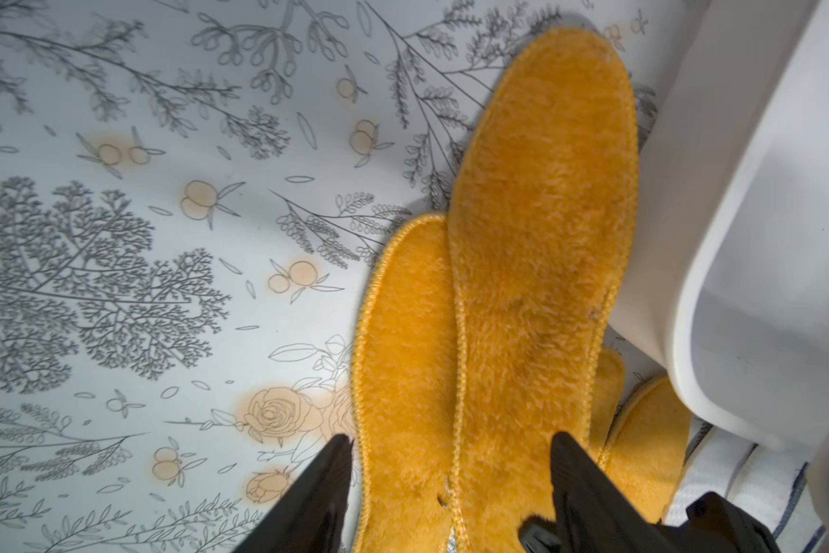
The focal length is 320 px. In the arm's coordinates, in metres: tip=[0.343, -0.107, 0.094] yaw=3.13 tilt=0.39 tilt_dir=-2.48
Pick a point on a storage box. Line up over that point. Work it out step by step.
Storage box: pixel (776, 228)
Going straight down, the gripper lands at: (403, 342)
Offset right in the picture ≈ 0.247 m
Offset up in the picture ≈ 0.044 m
Picture right, in the arm's axes = (cos(yaw), sin(yaw)) = (cos(3.13), sin(3.13)) = (-1.000, 0.012)
Picture up, in the arm's axes = (-sin(yaw), cos(yaw)) = (-0.012, -1.000)
Move = offset right · picture right + offset up · picture up = 0.247 · (-1.000, 0.012) + 0.044 · (-0.012, -1.000) = (-0.248, -0.041) m
Target = tip + move = (0.343, -0.107) + (-0.248, -0.041) = (0.095, -0.148) m
Distance to move = √((-0.248)² + (-0.041)²) = 0.251 m
Lined up to begin with (within 0.02 m)? 0.251 ≥ 0.02, so no
